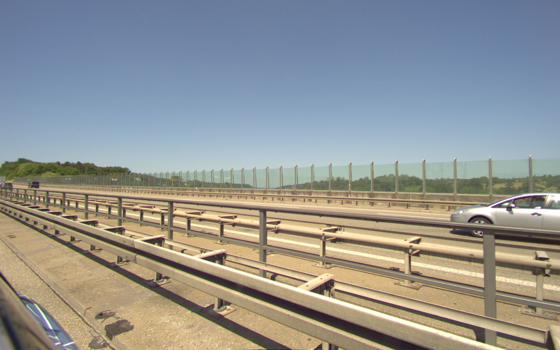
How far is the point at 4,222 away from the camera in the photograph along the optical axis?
10173 millimetres

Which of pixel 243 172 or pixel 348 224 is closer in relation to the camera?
pixel 348 224

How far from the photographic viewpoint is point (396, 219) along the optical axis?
14356mm

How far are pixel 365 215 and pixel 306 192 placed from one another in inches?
481

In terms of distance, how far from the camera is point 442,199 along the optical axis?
808 inches

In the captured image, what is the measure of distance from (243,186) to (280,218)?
21.1m

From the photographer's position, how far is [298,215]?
15.9m

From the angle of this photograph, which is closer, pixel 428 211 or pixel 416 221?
pixel 416 221

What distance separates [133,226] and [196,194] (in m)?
30.1

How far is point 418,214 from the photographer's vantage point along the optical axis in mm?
18432

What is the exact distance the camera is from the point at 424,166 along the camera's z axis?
21.5 metres

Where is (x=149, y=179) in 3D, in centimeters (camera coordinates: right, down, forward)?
(-2178, 98, 5039)

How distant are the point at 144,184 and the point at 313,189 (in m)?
35.9

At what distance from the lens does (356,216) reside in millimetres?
15446

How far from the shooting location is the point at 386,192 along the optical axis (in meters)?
23.3

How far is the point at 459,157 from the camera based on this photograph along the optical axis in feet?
66.2

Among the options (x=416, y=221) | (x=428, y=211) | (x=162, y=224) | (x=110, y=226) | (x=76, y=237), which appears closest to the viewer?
(x=76, y=237)

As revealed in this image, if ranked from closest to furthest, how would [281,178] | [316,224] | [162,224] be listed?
[162,224], [316,224], [281,178]

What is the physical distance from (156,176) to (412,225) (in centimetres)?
4512

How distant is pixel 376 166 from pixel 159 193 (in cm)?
3360

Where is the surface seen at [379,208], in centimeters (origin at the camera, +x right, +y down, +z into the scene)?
(774, 254, 2171)

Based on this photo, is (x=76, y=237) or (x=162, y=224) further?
(x=162, y=224)

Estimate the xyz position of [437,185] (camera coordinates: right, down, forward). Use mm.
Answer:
(11662, 820, 20910)
